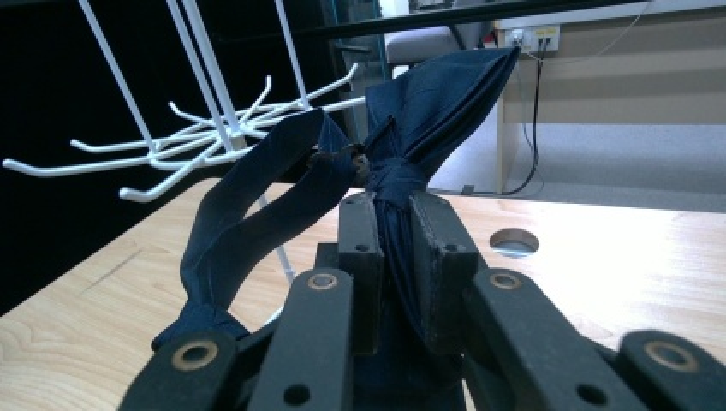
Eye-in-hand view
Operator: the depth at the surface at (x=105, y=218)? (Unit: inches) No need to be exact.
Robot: 46 in
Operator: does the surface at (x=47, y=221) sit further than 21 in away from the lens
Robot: yes
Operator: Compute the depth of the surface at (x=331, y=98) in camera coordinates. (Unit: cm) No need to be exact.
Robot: 148 cm
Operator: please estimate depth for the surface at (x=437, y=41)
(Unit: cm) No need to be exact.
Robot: 284 cm
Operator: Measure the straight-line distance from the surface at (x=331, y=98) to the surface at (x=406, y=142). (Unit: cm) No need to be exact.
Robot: 144 cm
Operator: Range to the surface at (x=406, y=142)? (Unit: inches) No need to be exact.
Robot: 4 in
